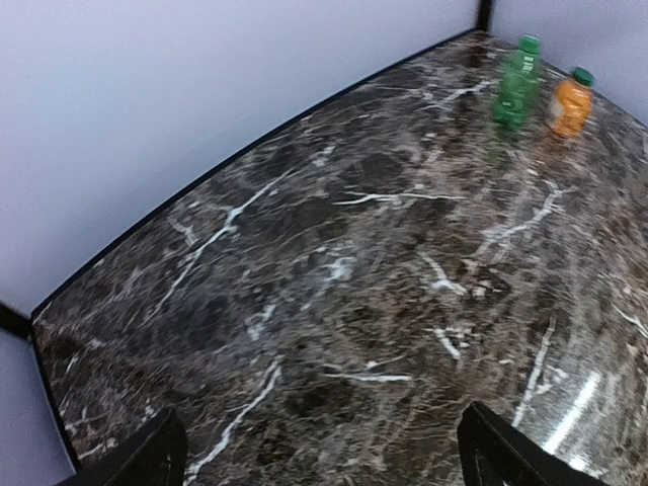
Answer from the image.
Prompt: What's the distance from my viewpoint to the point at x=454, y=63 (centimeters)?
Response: 59.8 centimeters

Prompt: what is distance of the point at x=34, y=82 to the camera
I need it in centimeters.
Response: 26.6 centimeters

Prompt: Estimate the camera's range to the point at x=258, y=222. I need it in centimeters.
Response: 43.7 centimeters

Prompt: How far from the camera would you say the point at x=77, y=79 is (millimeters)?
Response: 302 millimeters

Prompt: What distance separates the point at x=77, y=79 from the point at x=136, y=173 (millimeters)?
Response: 163 millimeters

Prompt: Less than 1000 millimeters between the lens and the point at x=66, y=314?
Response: yep

